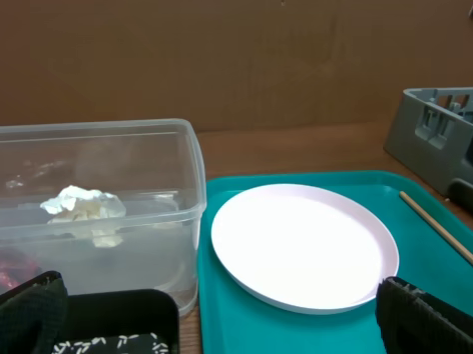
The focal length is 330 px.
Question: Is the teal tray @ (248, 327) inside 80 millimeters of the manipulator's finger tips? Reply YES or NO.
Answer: NO

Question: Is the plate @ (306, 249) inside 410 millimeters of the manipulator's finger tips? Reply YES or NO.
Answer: YES

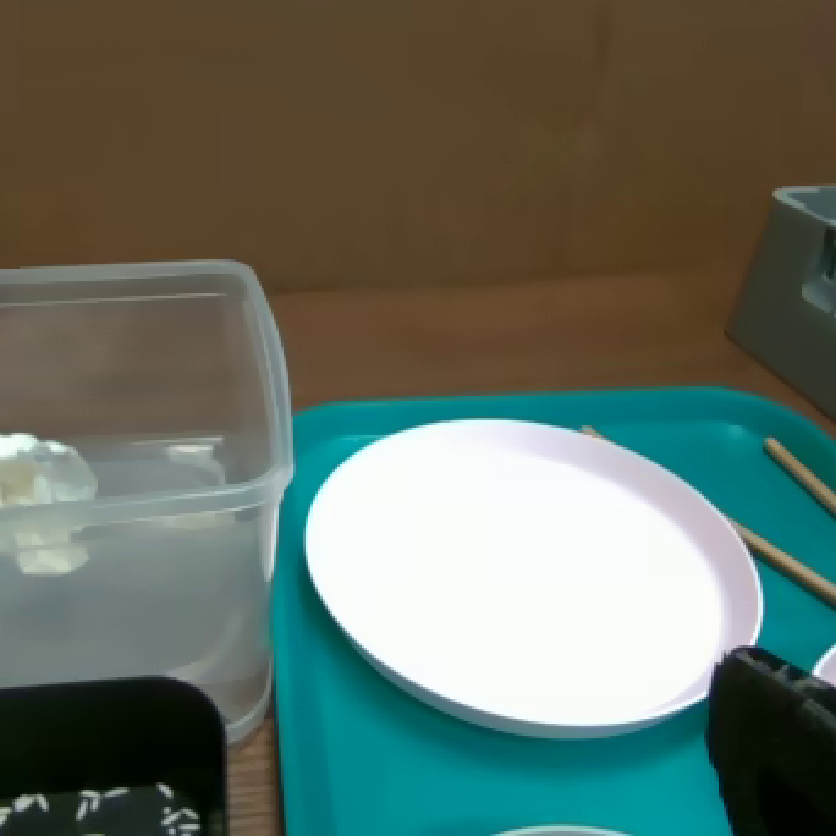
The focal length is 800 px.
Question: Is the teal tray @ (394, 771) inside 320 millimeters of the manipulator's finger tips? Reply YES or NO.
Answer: YES

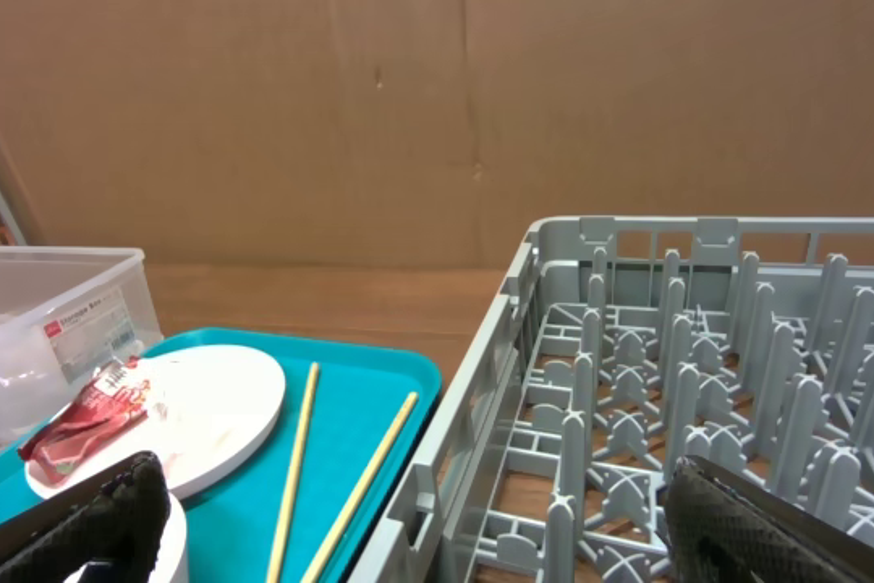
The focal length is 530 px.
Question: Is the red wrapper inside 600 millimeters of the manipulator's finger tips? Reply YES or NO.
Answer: YES

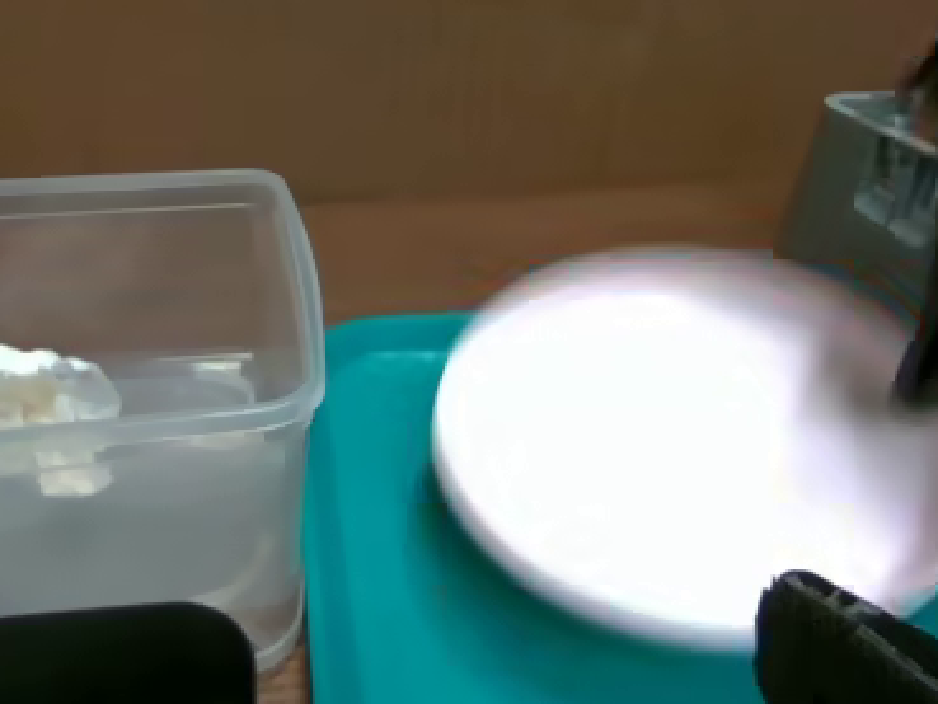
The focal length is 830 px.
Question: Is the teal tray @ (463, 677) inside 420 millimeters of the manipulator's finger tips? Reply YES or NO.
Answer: YES

